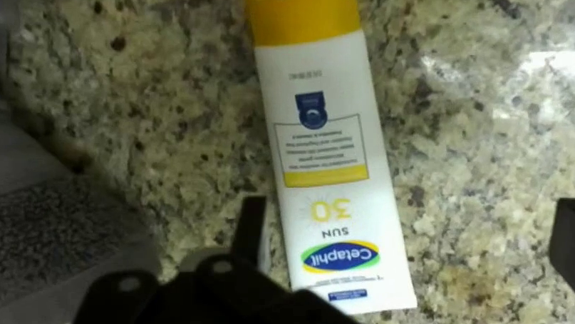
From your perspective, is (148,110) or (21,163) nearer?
(21,163)

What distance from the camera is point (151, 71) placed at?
0.763ft

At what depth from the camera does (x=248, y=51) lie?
22.5 cm

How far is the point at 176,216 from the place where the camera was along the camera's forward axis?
0.823ft

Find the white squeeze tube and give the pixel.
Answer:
(330, 143)

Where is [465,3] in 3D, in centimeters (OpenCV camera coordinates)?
(7.3, -6.5, 20.9)

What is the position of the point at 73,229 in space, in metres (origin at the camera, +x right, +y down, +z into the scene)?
(-0.084, 0.027, 0.213)

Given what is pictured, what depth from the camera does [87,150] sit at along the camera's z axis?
0.25 metres

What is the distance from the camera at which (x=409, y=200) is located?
235 millimetres

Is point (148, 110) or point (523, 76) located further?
point (148, 110)

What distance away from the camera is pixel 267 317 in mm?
92

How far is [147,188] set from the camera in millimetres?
249

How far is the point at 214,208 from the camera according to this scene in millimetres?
247

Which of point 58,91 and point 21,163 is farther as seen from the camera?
point 58,91

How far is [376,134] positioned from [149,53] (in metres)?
0.10

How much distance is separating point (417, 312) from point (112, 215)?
0.15 meters

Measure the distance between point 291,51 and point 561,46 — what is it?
0.11 meters

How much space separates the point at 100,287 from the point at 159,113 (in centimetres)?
13.9
